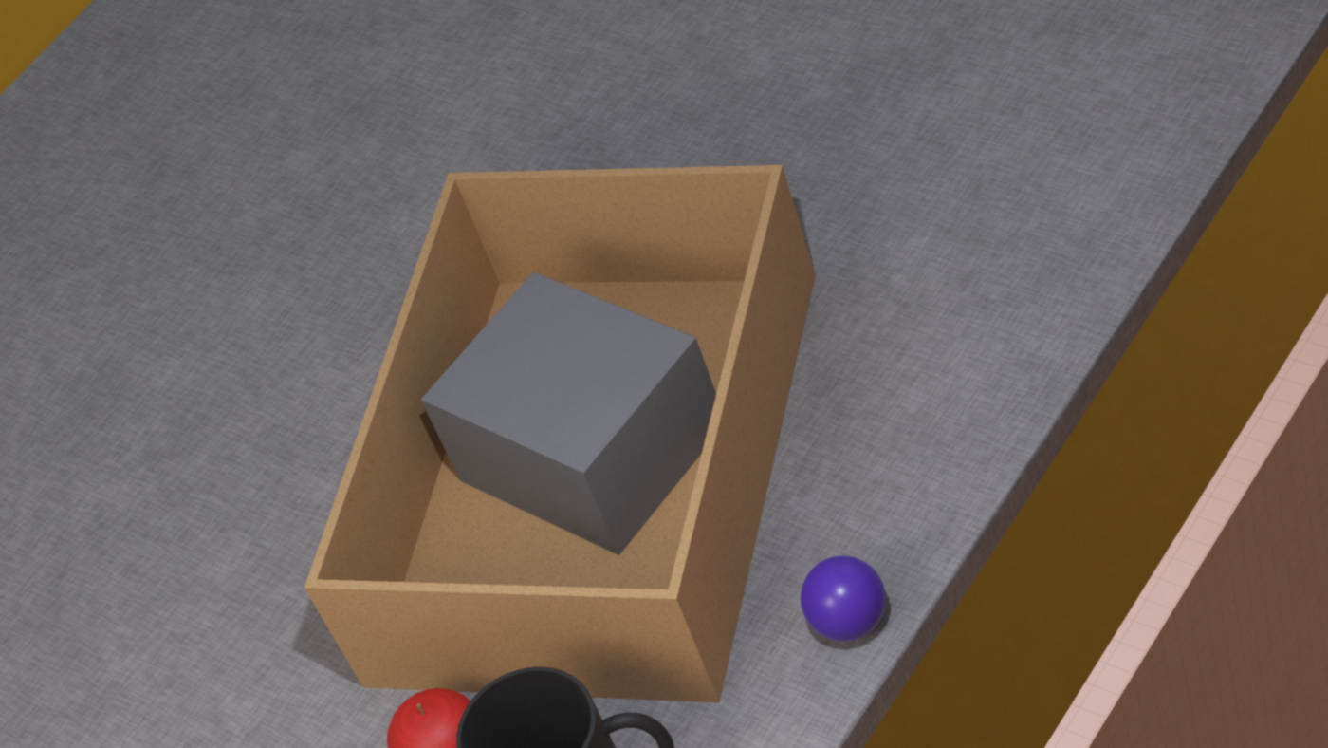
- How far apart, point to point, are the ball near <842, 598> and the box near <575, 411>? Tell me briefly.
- Measured point to point, the ball near <842, 598> and the box near <575, 411> are 0.8 ft apart.
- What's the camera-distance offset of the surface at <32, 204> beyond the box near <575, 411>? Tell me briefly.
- Relative to the box near <575, 411>, the surface at <32, 204> is further back by 1.5 ft.
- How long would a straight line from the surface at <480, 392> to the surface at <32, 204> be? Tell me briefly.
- The estimated distance from the surface at <32, 204> to the surface at <480, 392> is 2.0 ft.
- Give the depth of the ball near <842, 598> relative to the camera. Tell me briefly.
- Looking through the camera, the ball near <842, 598> is about 5.7 ft away.
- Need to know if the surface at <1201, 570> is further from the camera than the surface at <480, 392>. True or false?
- false
